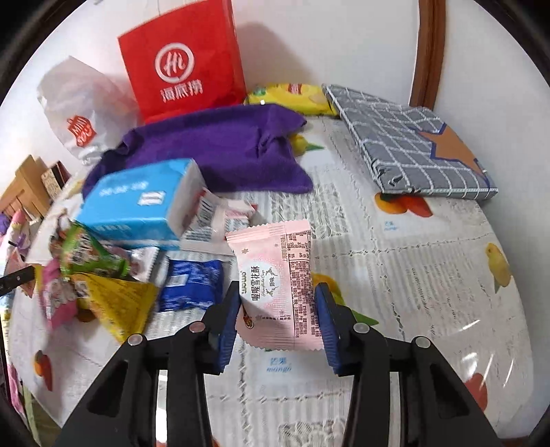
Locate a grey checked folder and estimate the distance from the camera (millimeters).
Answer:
[413,144], 272 millimeters

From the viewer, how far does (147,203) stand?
16.1 cm

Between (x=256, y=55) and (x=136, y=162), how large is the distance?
0.353 meters

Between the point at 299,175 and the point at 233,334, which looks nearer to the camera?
the point at 233,334

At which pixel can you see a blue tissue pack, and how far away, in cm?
(138,206), 16.0 cm

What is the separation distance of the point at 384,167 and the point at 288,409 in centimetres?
25.6

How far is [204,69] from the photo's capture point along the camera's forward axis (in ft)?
0.920

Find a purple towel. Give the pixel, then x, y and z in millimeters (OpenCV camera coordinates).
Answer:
(220,148), at (-92, -134, 304)

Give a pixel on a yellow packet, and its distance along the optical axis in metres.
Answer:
[292, 98], 0.355 metres

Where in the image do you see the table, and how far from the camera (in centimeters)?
[430,261], 17.3 centimeters

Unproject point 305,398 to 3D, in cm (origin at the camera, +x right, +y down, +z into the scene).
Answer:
(1.8, 11.6, 11.6)

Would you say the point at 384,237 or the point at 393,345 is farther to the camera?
the point at 384,237

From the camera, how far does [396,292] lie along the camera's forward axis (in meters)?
0.160

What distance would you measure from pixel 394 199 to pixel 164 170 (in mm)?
257

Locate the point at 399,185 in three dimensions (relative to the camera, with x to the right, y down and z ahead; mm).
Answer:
(137, -55, 210)

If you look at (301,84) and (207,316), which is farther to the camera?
(301,84)

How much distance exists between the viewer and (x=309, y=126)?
338 millimetres

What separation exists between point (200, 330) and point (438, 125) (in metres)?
0.515

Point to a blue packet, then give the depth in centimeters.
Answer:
(191, 284), 15.8 centimeters

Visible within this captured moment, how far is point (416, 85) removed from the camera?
369 mm

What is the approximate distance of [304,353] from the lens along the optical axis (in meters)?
0.136

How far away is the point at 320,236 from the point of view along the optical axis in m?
0.201

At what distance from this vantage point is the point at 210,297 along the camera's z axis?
15.4 cm
